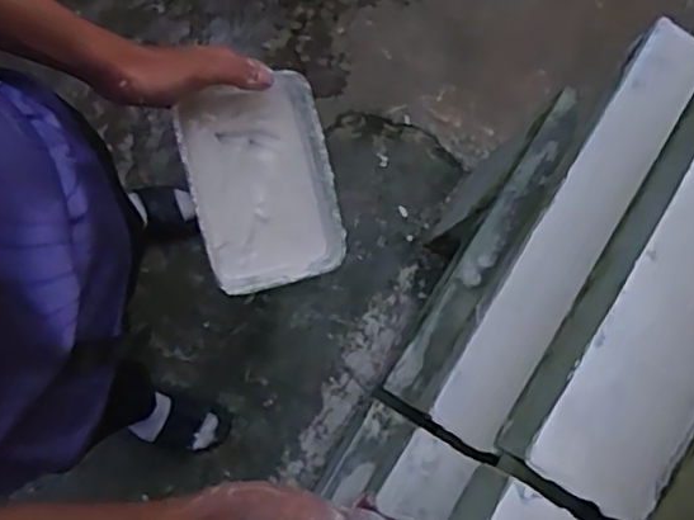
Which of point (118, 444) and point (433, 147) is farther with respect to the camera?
point (433, 147)

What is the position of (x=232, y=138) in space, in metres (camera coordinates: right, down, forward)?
(-0.097, -0.103, 0.608)

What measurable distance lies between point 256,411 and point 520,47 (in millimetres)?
1004

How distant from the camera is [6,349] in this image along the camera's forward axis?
1.496 feet

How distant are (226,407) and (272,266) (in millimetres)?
904

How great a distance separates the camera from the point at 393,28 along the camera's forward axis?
1.635m

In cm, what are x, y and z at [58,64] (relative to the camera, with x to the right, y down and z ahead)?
(-21.4, -14.5, 53.1)

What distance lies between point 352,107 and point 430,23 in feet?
0.920

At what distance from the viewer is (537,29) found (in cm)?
166.0

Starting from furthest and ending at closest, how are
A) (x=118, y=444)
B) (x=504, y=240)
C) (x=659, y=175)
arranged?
(x=118, y=444)
(x=504, y=240)
(x=659, y=175)

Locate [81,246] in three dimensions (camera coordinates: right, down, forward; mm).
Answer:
(-190, -10, 514)

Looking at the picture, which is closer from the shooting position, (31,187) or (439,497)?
(31,187)

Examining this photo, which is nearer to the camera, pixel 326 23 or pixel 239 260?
pixel 239 260

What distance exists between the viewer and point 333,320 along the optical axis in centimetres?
151.1

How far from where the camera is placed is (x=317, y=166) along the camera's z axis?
60.3 cm

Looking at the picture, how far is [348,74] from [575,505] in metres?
1.290

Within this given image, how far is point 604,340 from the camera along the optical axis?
1.587ft

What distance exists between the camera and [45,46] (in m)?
0.518

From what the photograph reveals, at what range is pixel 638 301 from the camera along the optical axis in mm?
491

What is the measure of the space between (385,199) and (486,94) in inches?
13.41

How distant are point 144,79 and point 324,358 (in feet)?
3.410

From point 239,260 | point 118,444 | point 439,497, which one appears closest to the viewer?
point 239,260

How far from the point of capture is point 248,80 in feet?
1.789
